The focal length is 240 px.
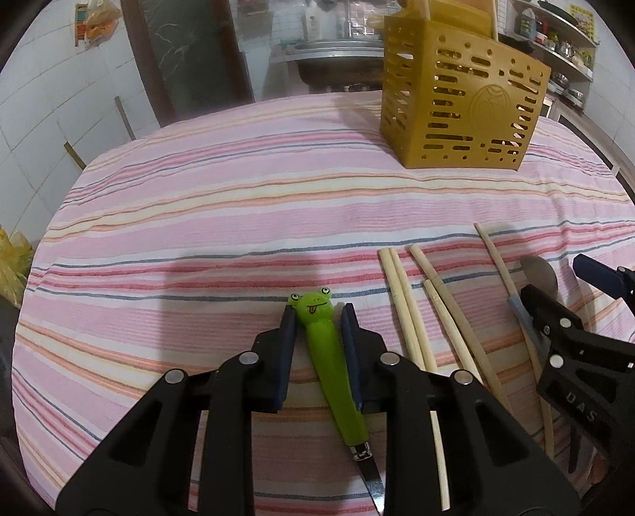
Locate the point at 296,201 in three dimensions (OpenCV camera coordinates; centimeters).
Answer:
(-1.5, -3.6, 16.9)

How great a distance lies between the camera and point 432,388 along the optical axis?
6.2 cm

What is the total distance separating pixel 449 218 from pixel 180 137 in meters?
0.316

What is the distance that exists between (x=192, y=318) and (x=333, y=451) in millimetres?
101

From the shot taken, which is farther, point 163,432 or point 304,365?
point 304,365

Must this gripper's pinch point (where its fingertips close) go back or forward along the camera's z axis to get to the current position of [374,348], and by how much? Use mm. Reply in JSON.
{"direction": "back", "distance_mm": 49}

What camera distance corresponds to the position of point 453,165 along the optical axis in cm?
18.9

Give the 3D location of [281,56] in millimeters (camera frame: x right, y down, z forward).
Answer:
(-120, -664, 625)

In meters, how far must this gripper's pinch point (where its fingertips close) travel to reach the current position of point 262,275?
0.038

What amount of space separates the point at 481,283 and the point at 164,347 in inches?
7.43

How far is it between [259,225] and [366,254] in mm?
72

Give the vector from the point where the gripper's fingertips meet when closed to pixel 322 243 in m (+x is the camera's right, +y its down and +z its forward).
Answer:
(0.003, -0.040, 0.017)

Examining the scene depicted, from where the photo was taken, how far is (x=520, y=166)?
0.194 meters

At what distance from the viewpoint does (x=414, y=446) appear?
39 mm

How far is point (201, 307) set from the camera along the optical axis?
127 mm

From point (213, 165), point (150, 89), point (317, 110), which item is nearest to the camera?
point (213, 165)

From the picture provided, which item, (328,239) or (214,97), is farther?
(214,97)

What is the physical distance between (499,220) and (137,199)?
321 millimetres

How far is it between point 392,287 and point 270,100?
0.307 meters

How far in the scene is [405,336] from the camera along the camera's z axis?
0.112 metres

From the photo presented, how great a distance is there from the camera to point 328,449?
83 mm

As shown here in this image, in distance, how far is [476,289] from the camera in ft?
0.396

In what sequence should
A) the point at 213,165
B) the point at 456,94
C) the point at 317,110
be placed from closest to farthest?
1. the point at 456,94
2. the point at 213,165
3. the point at 317,110

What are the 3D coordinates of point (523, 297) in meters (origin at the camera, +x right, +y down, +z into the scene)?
(0.126, 0.027, 0.109)

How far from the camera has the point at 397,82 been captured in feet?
0.525

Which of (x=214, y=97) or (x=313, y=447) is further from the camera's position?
(x=214, y=97)

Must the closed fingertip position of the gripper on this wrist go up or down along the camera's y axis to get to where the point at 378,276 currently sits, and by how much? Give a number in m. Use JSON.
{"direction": "up", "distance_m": 0.022}
